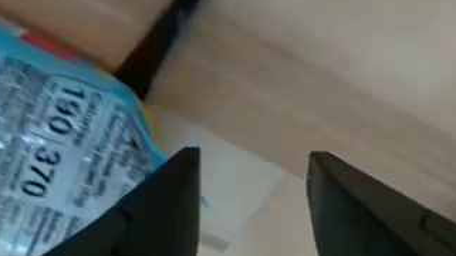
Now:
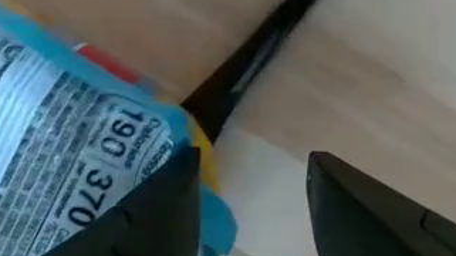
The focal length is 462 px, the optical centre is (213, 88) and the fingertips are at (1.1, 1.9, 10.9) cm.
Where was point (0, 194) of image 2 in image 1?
out of view
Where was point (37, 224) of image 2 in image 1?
out of view
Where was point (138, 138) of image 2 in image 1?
[84, 116]
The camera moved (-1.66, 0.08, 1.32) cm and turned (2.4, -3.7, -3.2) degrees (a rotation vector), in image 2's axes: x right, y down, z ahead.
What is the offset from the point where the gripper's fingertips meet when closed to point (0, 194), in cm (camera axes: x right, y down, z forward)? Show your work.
In image 1: out of view, so can't triangulate
Depth ≈ 10.1 cm
Right of the camera = (x - centre x) * depth / focal length = (0 - 213) * 10.1 / 462 = -4.7 cm
Down from the camera = (y - centre y) * depth / focal length = (194 - 88) * 10.1 / 462 = 2.3 cm
From the fingertips = (right, down, depth) - fingertips = (-4.7, 2.3, 10.1) - (1.1, 1.9, 10.9) = (-5.8, 0.4, -0.8) cm
Would closing now pinch that exact spot? no
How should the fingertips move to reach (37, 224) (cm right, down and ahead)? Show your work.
In image 1: out of view, so can't triangulate
Depth ≈ 10.3 cm
Right of the camera = (x - centre x) * depth / focal length = (37 - 213) * 10.3 / 462 = -3.9 cm
Down from the camera = (y - centre y) * depth / focal length = (224 - 88) * 10.3 / 462 = 3.0 cm
From the fingertips = (right, down, depth) - fingertips = (-3.9, 3.0, 10.3) - (1.1, 1.9, 10.9) = (-5.0, 1.1, -0.6) cm
Would closing now pinch that exact spot? maybe
